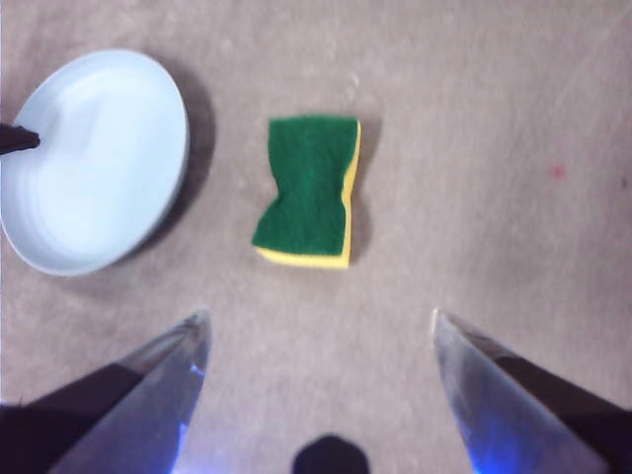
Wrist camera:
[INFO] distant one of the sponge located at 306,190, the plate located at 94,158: the plate
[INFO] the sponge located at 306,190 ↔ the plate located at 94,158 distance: 22.6cm
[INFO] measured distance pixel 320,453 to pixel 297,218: 15.6cm
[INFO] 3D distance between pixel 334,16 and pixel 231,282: 23.3cm
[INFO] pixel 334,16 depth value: 36.9cm
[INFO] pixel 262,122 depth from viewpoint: 36.8cm
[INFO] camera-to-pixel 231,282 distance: 34.4cm
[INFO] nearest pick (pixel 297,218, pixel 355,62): pixel 297,218
